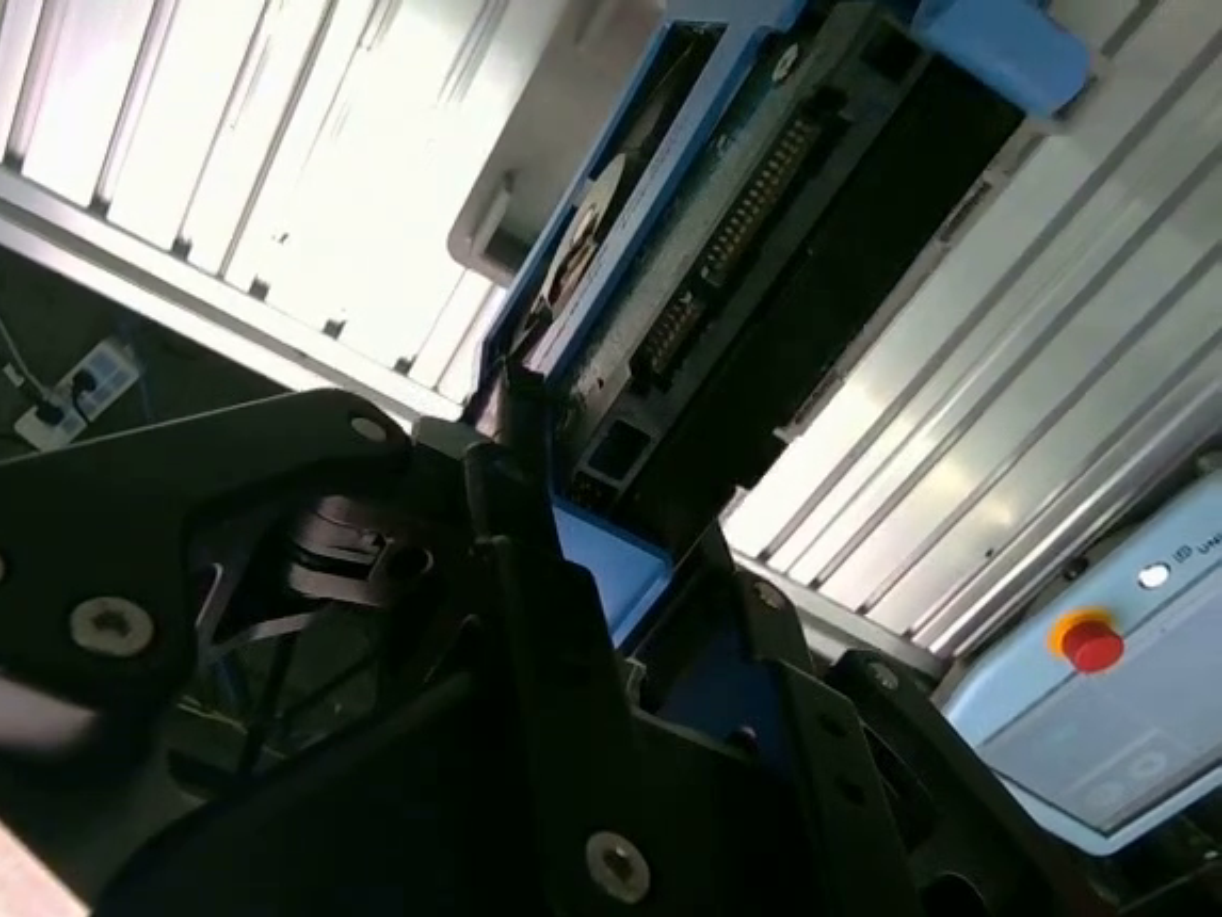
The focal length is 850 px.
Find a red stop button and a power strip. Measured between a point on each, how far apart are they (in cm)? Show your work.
Red stop button: at (1090, 645), depth ≈ 46.7 cm
Power strip: at (116, 372), depth ≈ 128.2 cm
Gap in the image plane ≈ 99.2 cm
Depth gap = 128.2 − 46.7 = 81.5 cm
Straight-line distance = √(gap in the image plane² + depth gap²) = √(99.2² + 81.5²) = 128.4 cm
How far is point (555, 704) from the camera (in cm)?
7.9
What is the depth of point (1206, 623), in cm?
49.2
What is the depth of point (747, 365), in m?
0.121
